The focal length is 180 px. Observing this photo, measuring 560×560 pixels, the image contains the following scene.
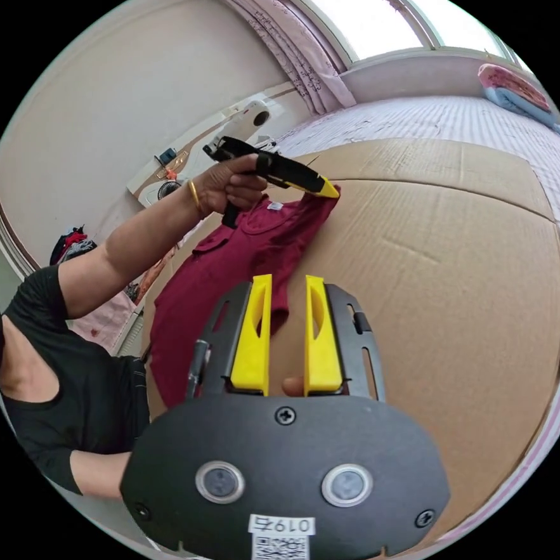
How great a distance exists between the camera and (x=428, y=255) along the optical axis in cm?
23.7

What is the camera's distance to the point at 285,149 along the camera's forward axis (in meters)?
1.520

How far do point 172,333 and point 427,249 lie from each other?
0.730 metres

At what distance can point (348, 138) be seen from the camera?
908 millimetres

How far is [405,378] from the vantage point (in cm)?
16.9

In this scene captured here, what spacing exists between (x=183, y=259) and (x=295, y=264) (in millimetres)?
864

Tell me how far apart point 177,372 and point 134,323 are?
1.501m

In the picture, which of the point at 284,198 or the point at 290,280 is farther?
the point at 284,198

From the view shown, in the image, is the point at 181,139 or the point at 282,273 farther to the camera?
the point at 181,139

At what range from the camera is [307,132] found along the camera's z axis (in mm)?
1592

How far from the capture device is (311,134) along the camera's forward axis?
1.474m

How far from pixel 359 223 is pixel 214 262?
19.72 inches

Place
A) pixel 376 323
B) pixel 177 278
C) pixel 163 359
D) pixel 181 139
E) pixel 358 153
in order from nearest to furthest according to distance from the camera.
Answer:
1. pixel 376 323
2. pixel 163 359
3. pixel 358 153
4. pixel 177 278
5. pixel 181 139

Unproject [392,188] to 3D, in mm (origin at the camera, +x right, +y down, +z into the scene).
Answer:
(296, -241, 377)

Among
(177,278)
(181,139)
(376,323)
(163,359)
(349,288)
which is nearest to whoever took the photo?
(376,323)

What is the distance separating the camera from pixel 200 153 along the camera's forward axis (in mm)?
1676

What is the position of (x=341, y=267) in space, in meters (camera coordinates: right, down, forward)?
(0.120, -0.025, 0.334)

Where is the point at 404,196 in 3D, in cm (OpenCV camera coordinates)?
(30.0, -20.0, 34.0)

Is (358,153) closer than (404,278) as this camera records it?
No

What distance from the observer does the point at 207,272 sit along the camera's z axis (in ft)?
2.047

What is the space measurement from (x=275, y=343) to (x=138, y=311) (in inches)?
68.88

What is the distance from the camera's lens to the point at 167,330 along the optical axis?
56.7 cm

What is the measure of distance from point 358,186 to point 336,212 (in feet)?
0.428
